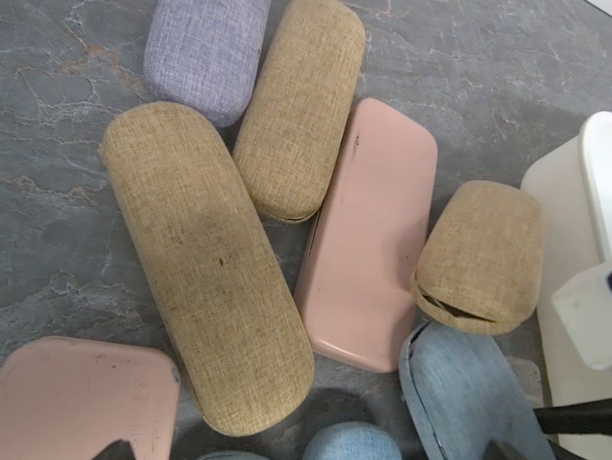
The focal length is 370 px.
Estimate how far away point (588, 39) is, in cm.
46.0
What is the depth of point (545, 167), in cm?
29.2
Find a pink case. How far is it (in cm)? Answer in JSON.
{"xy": [356, 304], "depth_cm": 20.6}
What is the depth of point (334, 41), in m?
0.243
